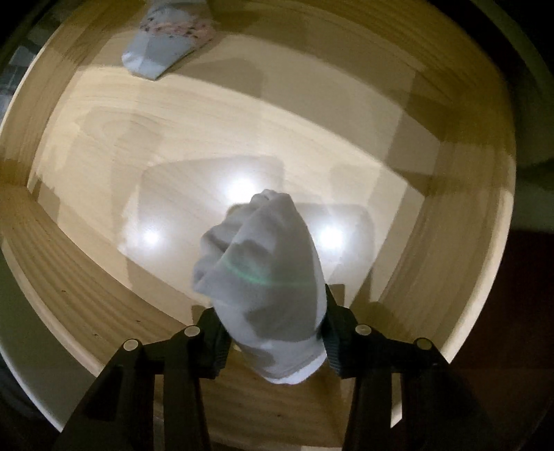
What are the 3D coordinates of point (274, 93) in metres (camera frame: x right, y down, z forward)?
(-0.002, -0.086, 0.109)

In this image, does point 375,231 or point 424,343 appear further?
point 375,231

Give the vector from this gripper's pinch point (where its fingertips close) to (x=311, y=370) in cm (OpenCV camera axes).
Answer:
(1.6, 3.1, -3.9)

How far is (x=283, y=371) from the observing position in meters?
0.089

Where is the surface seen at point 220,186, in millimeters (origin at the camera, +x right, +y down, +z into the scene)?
(-31, -27, 114)

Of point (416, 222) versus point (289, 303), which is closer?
point (289, 303)

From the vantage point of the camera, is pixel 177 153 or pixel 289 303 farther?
pixel 177 153

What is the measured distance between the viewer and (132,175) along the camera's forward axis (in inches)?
4.39

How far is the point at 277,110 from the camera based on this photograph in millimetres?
110

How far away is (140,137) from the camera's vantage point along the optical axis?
0.359 feet

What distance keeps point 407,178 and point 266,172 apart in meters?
0.089

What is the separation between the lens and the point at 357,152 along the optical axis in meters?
0.113

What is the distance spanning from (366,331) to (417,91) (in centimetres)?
16.6

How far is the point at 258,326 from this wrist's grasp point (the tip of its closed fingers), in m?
0.047

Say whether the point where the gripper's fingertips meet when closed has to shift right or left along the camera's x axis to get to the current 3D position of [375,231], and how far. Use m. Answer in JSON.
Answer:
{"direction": "right", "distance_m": 0.058}

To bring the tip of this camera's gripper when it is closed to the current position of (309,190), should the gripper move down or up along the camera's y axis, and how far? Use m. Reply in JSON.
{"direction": "up", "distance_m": 0.061}

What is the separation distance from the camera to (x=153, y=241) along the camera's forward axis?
0.115 m

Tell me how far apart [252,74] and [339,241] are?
118 mm

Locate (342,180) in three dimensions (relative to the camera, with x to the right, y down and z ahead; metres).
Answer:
(0.037, -0.031, 0.115)

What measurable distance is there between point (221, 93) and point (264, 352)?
0.477 feet

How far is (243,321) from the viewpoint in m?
0.083

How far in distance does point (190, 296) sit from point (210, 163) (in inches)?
3.14

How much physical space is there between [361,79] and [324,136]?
5.7 centimetres

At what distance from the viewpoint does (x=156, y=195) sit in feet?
0.371

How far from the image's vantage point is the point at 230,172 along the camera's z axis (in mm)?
113
